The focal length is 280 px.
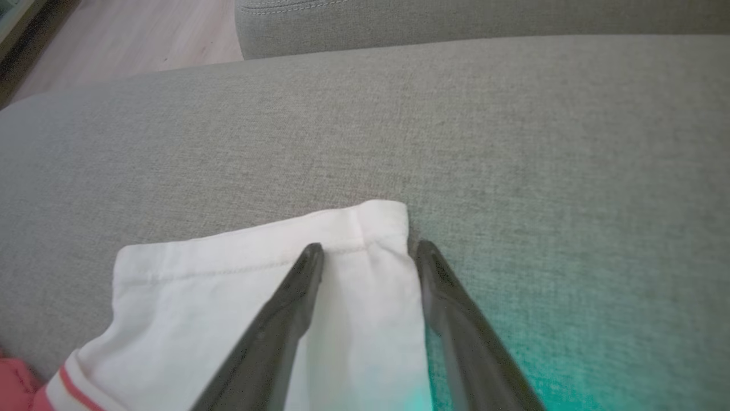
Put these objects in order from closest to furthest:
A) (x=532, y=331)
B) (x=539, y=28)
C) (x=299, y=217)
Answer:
1. (x=532, y=331)
2. (x=299, y=217)
3. (x=539, y=28)

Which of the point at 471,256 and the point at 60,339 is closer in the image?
the point at 471,256

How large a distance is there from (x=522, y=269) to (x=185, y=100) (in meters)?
0.225

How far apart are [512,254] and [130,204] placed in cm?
19.6

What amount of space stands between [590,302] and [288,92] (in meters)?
0.167

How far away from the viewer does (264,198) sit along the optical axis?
0.129 meters

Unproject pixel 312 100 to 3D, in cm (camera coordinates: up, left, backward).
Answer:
(6.9, 2.9, -15.0)

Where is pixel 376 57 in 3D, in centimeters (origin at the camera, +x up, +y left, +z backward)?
(9.3, -0.6, -15.2)

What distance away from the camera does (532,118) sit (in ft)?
0.357

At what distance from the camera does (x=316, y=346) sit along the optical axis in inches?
3.81

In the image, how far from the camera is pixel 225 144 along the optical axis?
154 mm

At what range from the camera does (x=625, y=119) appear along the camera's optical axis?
99 millimetres

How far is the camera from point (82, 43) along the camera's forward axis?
138.4 cm

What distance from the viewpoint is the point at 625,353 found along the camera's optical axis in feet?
0.236

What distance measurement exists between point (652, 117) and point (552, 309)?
0.081 meters

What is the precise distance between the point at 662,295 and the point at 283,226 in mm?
127

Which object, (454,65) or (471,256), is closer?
(471,256)

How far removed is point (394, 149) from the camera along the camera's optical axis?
0.393ft

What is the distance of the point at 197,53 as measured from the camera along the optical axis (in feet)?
3.135

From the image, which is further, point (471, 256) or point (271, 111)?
point (271, 111)

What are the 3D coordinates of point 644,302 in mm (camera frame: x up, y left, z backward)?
(-20, -77, -75)

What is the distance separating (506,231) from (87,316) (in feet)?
0.633

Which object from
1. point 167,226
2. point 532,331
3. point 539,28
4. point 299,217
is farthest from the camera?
point 539,28
